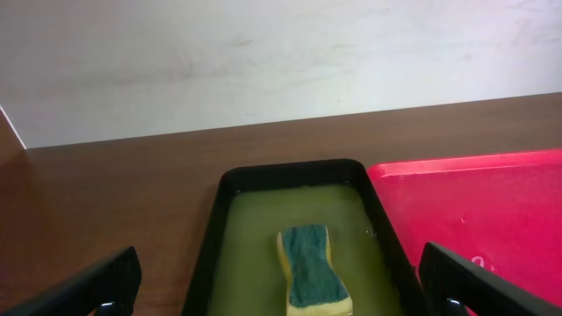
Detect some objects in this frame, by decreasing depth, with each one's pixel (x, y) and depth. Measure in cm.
- black tray: [234, 182]; 39.3 cm
- red tray: [502, 213]; 32.7 cm
- green and yellow sponge: [314, 288]; 23.4 cm

